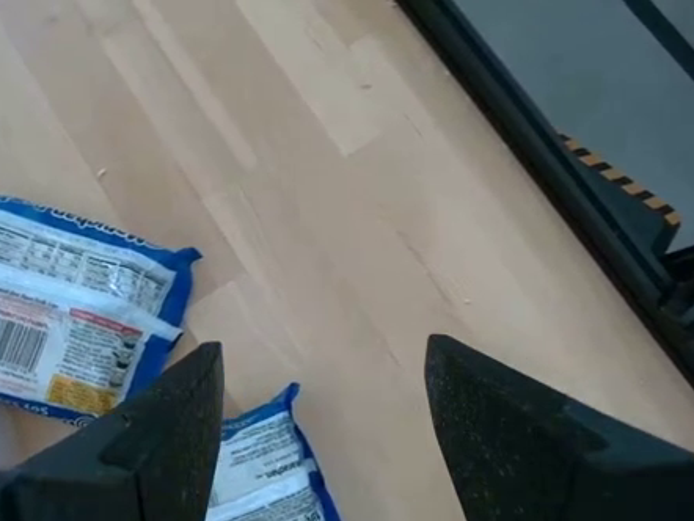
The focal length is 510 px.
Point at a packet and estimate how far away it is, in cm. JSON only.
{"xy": [46, 344], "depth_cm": 25.9}
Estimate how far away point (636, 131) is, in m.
1.35
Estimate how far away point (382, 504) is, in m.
0.29
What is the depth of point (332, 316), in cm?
31.1
